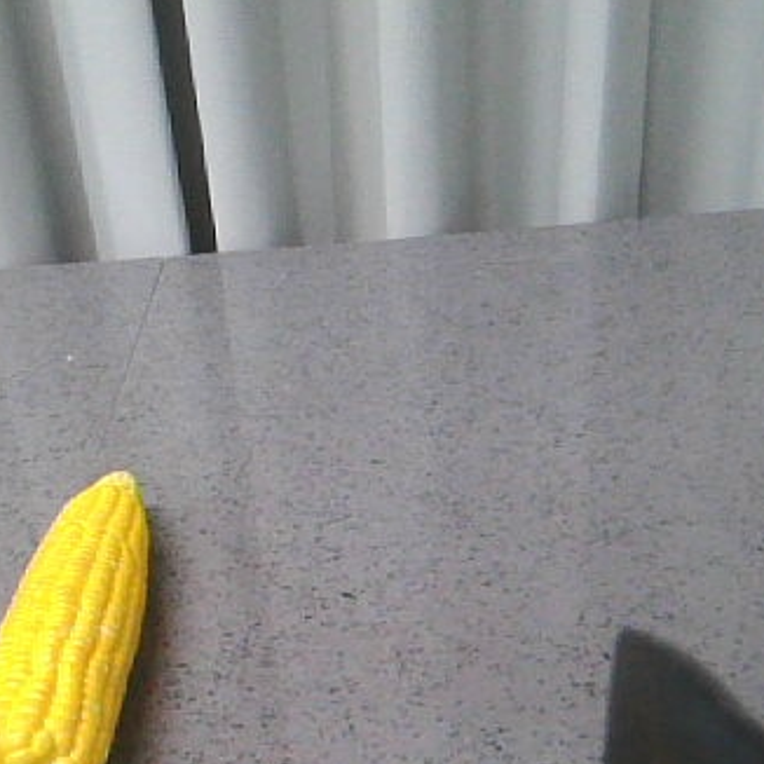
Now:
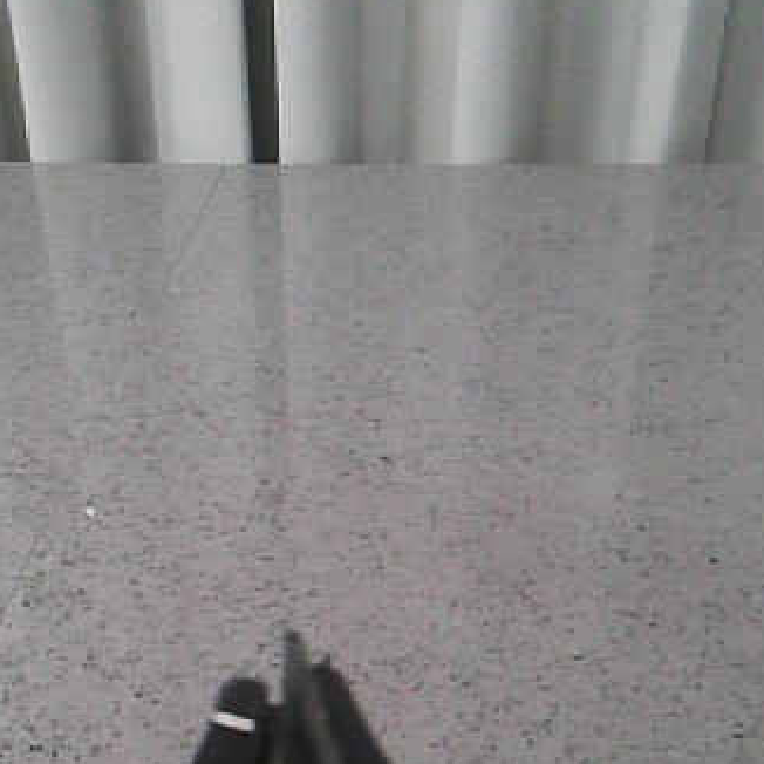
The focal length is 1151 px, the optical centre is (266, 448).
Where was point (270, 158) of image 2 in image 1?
[208, 247]
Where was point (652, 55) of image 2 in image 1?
[576, 119]
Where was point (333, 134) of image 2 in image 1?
[268, 217]
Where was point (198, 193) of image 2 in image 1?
[139, 293]
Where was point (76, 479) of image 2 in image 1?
hidden
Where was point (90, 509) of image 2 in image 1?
hidden
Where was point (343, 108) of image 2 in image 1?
[276, 192]
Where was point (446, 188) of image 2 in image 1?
[385, 268]
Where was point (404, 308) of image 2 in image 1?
[353, 413]
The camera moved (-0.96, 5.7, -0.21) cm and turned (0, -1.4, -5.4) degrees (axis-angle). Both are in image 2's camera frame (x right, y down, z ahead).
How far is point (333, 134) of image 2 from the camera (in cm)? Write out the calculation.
Match in image 1: (268, 217)
Lens distortion: small
With the camera's turn undone = (268, 217) rotated by (0, 1.4, 5.4) degrees = (318, 219)
Shift in y = 219 − 134 = 85 px
Pixels from centre = 219 − 448 = -229 px
Depth = (focal length × move down − pixels from centre × move ahead) / shift = (1151 × 5.7 − (-229) × (-0.21)) / 85 = (6560.7 − 48.09) / 85 = 6512.61 / 85 = 76.6 cm
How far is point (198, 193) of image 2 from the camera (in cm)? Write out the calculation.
Match in image 1: (139, 293)
Lens distortion: small
With the camera's turn undone = (139, 293) rotated by (0, 1.4, 5.4) degrees = (182, 283)
Shift in y = 283 − 193 = 90 px
Pixels from centre = 283 − 448 = -165 px
Depth = (focal length × move down − pixels from centre × move ahead) / shift = (1151 × 5.7 − (-165) × (-0.21)) / 90 = (6560.7 − 34.65) / 90 = 6526.05 / 90 = 72.5 cm
